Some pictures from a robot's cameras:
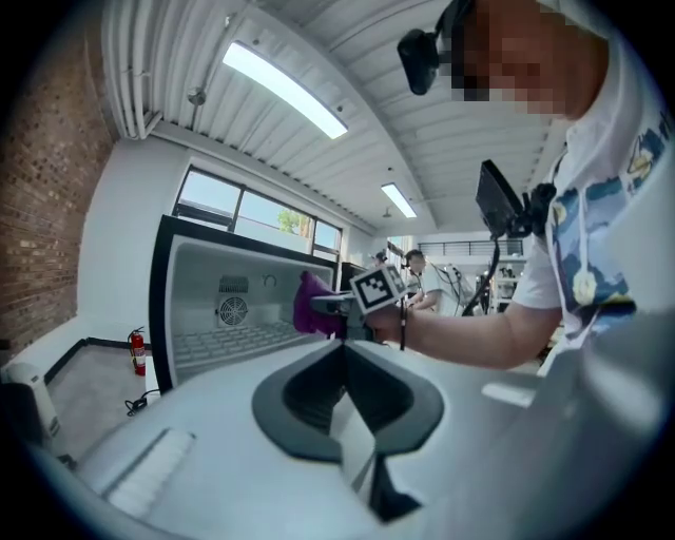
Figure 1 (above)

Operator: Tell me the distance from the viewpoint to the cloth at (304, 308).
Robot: 0.33 m
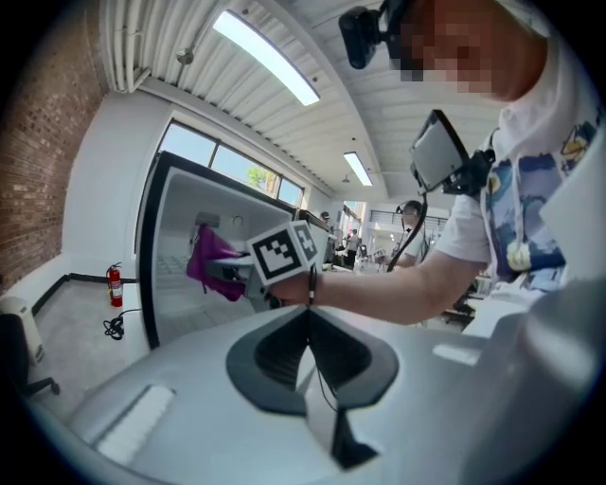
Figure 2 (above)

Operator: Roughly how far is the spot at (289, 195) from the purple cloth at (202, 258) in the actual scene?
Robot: 3.65 m
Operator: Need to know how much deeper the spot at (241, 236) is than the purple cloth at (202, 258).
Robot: 0.27 m
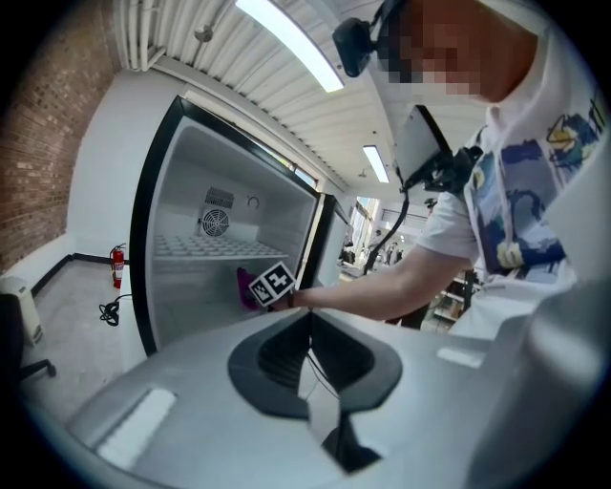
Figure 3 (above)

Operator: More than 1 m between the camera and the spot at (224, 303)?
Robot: No
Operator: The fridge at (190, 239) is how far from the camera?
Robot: 0.28 m
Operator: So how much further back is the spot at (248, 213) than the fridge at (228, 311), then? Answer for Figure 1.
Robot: 2.03 m
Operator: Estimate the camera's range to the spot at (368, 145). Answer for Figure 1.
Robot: 1.63 m
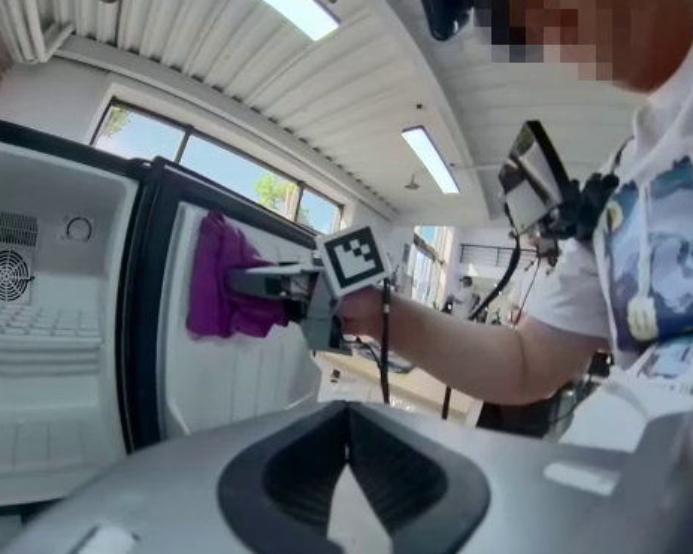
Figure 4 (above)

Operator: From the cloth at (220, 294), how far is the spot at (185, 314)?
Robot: 0.05 m
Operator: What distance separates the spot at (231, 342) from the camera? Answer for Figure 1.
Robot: 0.27 m
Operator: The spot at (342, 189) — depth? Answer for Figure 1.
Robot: 2.72 m
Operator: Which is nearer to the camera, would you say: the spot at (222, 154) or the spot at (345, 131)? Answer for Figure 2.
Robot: The spot at (345, 131)
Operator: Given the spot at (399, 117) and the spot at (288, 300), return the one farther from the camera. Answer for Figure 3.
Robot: The spot at (399, 117)
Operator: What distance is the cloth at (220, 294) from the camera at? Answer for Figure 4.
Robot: 0.25 m
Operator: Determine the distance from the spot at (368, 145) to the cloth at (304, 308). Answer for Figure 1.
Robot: 2.06 m
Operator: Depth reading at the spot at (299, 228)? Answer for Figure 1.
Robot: 3.21 m
